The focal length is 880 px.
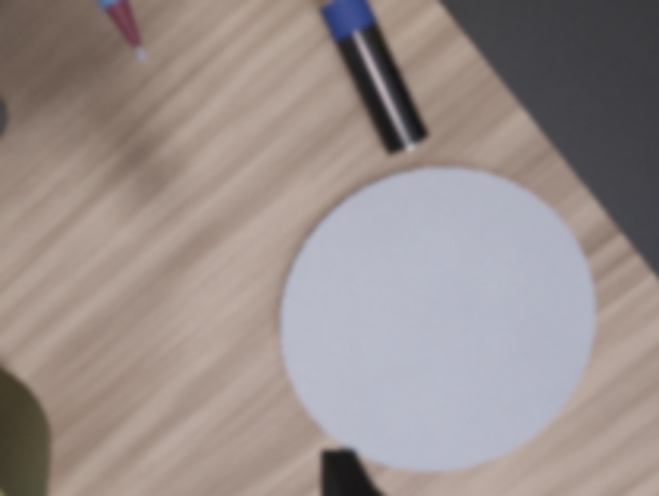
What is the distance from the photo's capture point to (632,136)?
0.30 m

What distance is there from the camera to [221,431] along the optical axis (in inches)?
11.69

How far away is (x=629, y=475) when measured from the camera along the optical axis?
319 millimetres

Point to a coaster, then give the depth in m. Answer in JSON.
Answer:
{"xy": [437, 318], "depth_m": 0.297}

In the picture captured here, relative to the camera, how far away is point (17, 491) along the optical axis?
20.4cm

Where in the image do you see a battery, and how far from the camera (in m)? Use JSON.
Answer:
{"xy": [375, 73], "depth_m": 0.273}

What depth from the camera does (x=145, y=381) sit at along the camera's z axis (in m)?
0.29

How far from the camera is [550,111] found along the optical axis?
29.7cm

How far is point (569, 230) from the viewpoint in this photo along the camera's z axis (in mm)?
299

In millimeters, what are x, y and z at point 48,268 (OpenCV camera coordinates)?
(-93, 7, 281)

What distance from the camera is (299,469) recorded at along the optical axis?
0.30 meters
